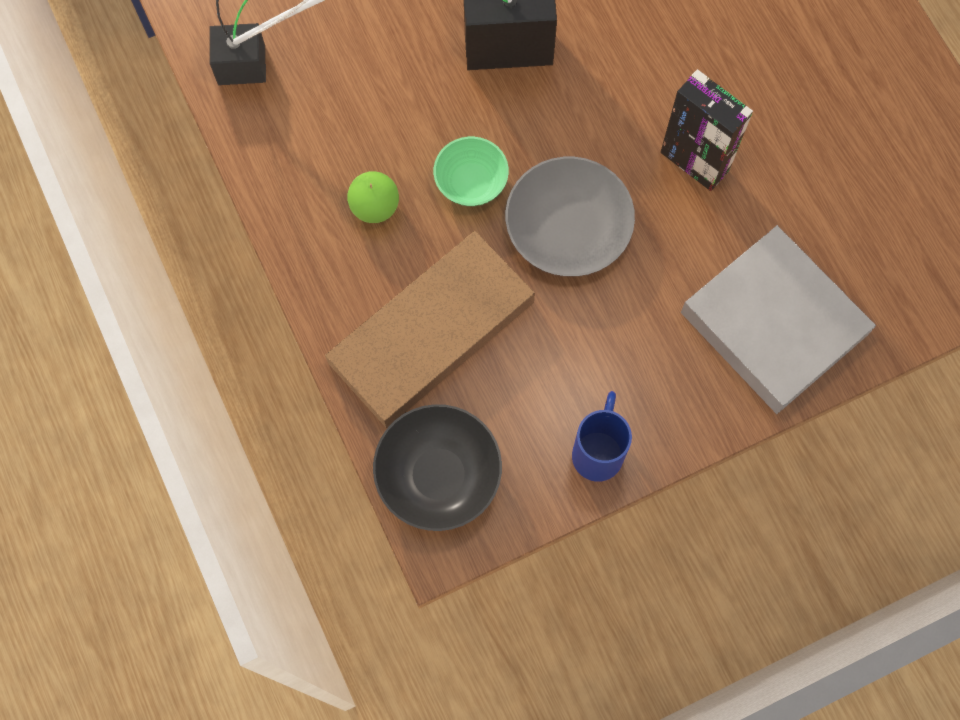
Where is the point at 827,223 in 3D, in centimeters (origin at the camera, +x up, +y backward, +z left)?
(18.4, -183.8, -46.8)

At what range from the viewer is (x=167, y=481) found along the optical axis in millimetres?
1468

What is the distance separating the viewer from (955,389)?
261.4 centimetres

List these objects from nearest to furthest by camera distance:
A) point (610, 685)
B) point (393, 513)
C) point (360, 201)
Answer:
point (393, 513) → point (360, 201) → point (610, 685)

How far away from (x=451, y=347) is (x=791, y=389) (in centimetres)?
43.4

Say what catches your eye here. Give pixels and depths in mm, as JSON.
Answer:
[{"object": "box", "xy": [430, 328], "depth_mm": 1757}, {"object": "mug", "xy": [601, 443], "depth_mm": 1747}]

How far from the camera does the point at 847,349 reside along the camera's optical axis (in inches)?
68.55

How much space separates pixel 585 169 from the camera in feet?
6.03

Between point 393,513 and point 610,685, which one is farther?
point 610,685

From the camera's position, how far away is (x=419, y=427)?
68.45 inches

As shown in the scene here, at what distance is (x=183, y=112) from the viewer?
9.167 ft

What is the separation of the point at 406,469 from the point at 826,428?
3.736ft

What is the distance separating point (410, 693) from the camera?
2.46 metres

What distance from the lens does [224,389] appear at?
262.3 cm

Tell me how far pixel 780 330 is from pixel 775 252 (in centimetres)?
10.7

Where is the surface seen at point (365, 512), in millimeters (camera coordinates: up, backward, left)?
(-285, -2553, 214)

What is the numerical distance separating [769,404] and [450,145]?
1.783 feet

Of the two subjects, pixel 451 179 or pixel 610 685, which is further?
pixel 610 685
